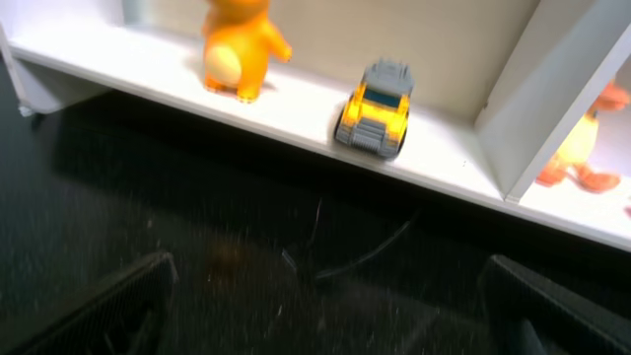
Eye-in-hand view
[INFO] breadth of the truck (cm): 5
